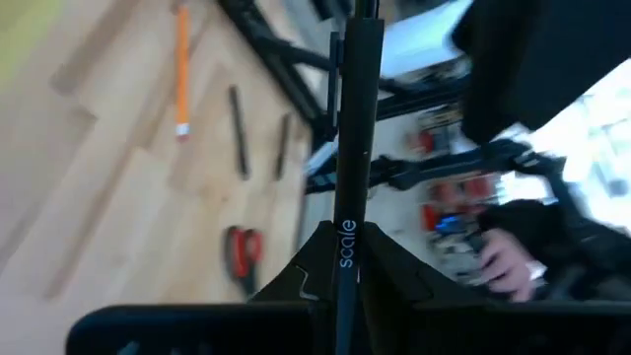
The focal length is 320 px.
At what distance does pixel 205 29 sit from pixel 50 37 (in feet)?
0.693

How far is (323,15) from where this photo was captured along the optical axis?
0.817 meters

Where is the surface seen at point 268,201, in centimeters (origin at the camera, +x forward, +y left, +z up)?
(51.8, 8.0, -3.4)

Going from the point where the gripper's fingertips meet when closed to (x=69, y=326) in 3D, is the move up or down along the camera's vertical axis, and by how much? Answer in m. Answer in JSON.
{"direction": "down", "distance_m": 0.096}

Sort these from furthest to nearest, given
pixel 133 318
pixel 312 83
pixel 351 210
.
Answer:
pixel 312 83 → pixel 351 210 → pixel 133 318

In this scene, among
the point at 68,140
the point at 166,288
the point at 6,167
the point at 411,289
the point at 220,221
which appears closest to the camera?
the point at 411,289

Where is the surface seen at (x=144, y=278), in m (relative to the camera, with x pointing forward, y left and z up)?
(0.311, 0.170, -0.096)

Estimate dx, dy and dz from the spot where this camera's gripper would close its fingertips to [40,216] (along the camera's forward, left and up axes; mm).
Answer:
(134, 224, -9)

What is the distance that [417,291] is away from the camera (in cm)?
6.1

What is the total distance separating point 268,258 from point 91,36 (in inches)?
13.83

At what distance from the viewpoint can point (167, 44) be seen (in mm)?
380

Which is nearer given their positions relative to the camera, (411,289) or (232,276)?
(411,289)

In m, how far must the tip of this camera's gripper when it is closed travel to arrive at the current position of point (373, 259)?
0.032

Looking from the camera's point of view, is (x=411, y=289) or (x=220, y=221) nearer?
(x=411, y=289)

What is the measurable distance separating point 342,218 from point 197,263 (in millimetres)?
324

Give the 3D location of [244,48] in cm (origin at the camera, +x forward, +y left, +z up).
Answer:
(52.3, 12.2, 21.7)

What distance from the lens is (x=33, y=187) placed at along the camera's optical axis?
0.242 m

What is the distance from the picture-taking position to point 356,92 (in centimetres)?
8.2

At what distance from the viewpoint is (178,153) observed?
37.2cm

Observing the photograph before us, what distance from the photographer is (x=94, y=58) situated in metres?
0.298

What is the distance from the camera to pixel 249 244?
451 millimetres

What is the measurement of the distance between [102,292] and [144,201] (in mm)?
91

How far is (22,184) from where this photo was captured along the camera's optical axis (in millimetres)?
236

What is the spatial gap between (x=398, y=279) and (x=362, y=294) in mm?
21

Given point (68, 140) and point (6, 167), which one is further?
point (68, 140)

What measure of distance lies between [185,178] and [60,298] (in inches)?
6.52

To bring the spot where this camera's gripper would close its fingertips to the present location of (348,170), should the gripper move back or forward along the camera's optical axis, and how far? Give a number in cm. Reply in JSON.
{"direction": "back", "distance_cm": 1.8}
